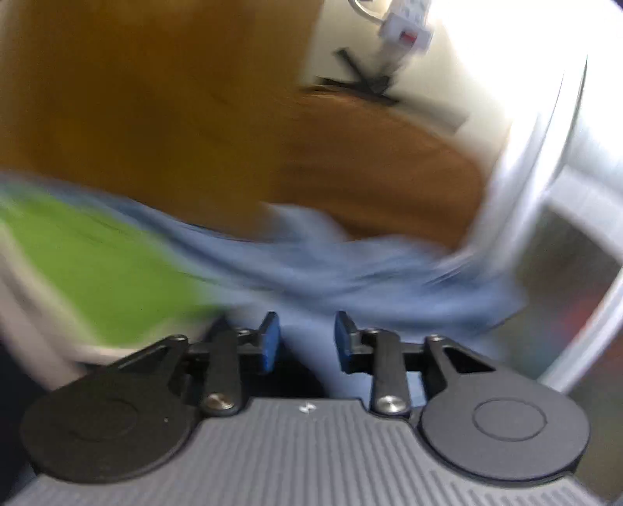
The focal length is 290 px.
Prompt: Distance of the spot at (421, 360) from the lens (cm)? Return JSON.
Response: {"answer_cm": 8.6}

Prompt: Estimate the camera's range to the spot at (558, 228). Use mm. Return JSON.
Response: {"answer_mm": 357}

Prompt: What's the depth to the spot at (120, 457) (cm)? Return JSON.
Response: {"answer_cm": 3.4}

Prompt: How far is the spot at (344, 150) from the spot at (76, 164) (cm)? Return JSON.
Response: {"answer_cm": 40.6}

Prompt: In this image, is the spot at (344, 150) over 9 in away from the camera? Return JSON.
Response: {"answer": true}

